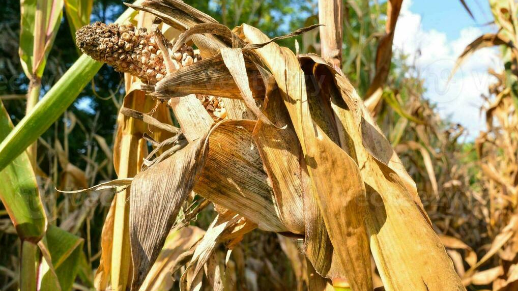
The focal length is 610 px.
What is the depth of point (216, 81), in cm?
50.4
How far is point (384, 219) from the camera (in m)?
0.49
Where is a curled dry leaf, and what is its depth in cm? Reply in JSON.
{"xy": [160, 204], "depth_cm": 45.7}
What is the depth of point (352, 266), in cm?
47.2
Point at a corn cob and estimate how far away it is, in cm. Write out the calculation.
Location: (137, 54)
Opposite edges: (79, 29), (221, 100)
Apparent size = sqrt((221 - 79)**2 + (100 - 29)**2) = 159 px
True size ~ 13.8 cm
Depth = focal length * true size / apparent size = 610 * 13.8 / 159 = 52.9 cm
